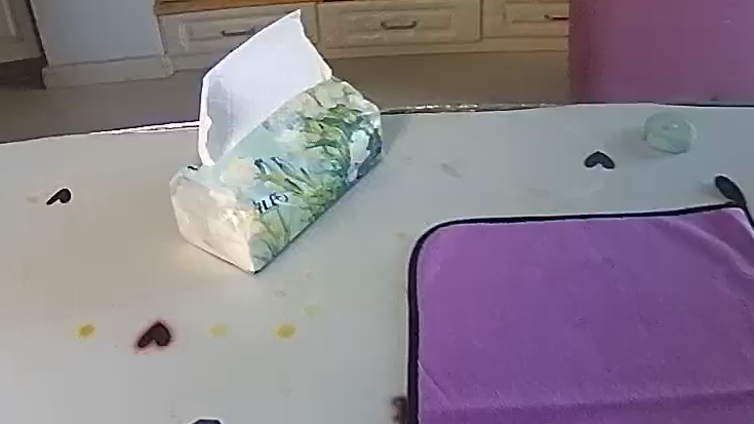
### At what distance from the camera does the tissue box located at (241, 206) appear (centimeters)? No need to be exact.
54 centimeters

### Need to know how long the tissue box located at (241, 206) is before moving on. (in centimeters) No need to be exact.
19 centimeters

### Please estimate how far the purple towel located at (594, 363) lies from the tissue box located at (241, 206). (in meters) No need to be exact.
0.28 meters

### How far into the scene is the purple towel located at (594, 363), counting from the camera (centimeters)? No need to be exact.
52 centimeters

